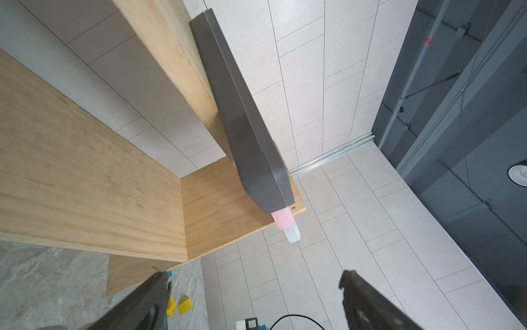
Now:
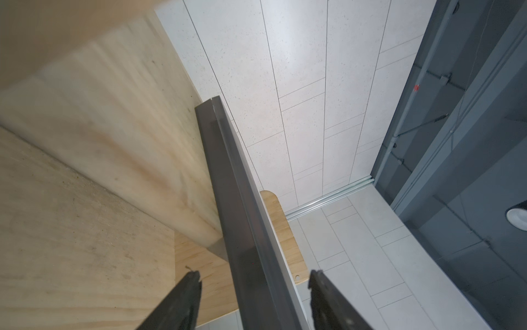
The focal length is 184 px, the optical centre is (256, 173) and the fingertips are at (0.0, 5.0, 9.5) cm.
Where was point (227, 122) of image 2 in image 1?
[220, 31]
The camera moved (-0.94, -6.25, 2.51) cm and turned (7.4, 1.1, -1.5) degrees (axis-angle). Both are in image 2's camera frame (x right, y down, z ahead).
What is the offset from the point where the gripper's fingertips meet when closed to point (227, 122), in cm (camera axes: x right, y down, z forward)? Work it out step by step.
In image 1: (220, 31)
Lens distortion: small, but non-square pixels can throw off triangulation
Depth by eye ≈ 16.1 cm
Right of the camera ≈ -2.6 cm
Down from the camera ≈ -4.2 cm
Offset = (right, down, depth) − fingertips = (-2.6, -4.2, 16.1) − (0.0, 5.0, 9.5) = (-2.6, -9.2, 6.6) cm
Between the fingers? no
